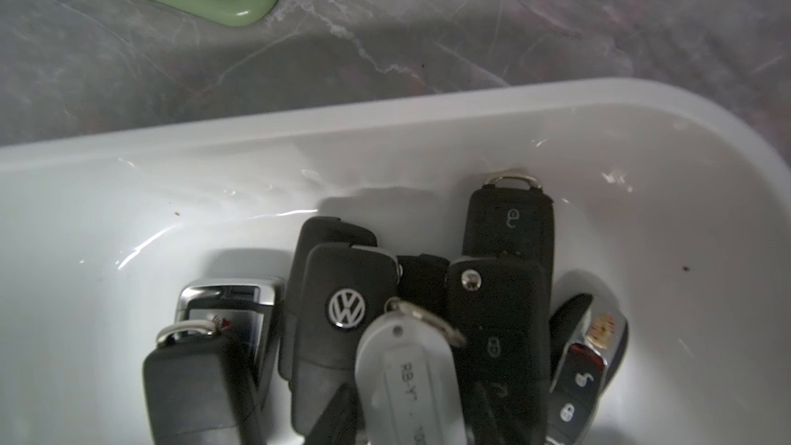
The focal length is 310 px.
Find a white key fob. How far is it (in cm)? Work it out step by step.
Pixel: (409, 395)
Edge pixels: (361, 403), (460, 399)
Apparent span = √((460 - 361)² + (403 - 399)²) = 99 px
Physical span ≈ 2.7 cm
Distance = focal length · physical span / apparent span = 310 · 2.7 / 99 = 8.5 cm
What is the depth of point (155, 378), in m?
0.110
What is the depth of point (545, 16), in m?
0.138
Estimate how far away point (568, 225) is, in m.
0.137
